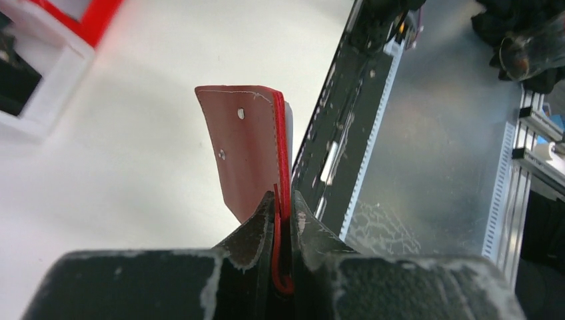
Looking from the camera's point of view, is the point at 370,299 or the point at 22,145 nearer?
the point at 370,299

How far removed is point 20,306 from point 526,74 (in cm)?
97.9

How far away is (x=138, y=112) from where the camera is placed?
382 mm

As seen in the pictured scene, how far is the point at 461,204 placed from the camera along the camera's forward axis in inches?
23.46

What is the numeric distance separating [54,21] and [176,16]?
0.508ft

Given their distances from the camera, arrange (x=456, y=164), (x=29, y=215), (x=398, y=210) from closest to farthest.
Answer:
(x=29, y=215) → (x=398, y=210) → (x=456, y=164)

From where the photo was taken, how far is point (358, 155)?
507 millimetres

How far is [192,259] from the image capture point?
0.03 m

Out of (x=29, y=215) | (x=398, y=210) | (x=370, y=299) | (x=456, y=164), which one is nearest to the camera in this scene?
(x=370, y=299)

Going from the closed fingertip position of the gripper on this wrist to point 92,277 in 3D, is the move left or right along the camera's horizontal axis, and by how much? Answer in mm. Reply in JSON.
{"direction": "left", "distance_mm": 20}

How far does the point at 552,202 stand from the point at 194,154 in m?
1.08

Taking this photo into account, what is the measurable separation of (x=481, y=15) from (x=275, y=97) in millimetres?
772

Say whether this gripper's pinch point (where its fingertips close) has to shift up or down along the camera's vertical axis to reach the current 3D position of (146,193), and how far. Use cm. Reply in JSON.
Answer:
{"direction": "down", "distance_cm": 2.5}

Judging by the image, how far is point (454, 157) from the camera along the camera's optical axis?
60.3 centimetres

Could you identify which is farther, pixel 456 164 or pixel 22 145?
pixel 456 164

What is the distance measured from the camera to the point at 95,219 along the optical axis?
0.35 m

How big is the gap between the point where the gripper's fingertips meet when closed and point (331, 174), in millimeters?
341

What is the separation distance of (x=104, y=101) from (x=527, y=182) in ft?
2.91

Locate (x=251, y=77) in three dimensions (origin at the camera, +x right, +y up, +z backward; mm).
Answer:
(-56, 131, -449)

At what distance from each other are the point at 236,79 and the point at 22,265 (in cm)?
34.8

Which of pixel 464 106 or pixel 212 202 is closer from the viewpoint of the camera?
pixel 212 202

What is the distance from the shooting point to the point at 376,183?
518mm

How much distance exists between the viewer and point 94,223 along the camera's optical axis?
0.35m

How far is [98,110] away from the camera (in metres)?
0.36

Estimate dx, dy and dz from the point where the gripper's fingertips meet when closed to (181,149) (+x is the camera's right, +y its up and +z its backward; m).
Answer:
(-0.144, 0.034, -0.249)

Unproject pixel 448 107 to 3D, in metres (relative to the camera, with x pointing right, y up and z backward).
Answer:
(0.345, 0.113, -0.611)

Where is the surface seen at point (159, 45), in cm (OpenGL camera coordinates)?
(-17.8, 16.2, -40.0)
